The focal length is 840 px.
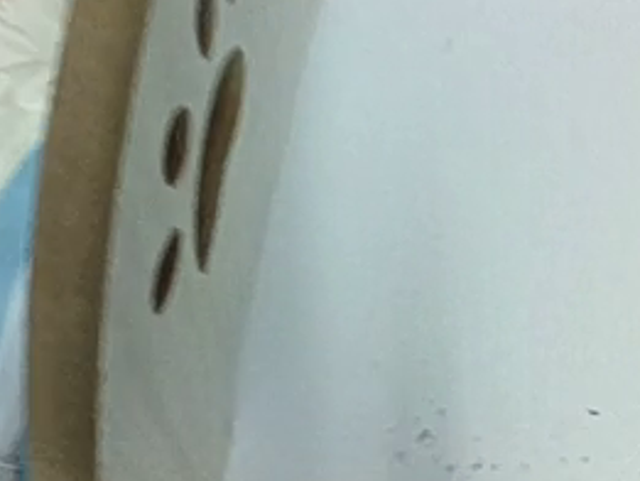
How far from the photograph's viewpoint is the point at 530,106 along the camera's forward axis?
0.430 metres

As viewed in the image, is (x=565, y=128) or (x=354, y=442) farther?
(x=565, y=128)

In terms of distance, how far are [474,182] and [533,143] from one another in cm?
4.3

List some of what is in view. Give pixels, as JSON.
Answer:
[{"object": "tall paw-print board", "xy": [202, 165]}]

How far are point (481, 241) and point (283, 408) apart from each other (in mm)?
123

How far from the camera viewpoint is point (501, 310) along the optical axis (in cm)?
37.7

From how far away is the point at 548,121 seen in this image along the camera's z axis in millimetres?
428

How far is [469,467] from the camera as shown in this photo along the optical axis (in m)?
0.344

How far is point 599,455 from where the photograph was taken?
35.4 cm

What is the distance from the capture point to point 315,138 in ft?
1.316

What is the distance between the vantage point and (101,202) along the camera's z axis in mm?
118

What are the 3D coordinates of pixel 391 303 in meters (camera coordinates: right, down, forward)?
(0.031, 0.028, 0.371)

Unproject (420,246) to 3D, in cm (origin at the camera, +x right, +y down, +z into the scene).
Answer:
(4.6, 0.3, 38.6)

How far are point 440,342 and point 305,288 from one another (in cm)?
6.4

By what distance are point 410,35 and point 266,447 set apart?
0.229 meters

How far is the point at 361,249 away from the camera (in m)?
0.380
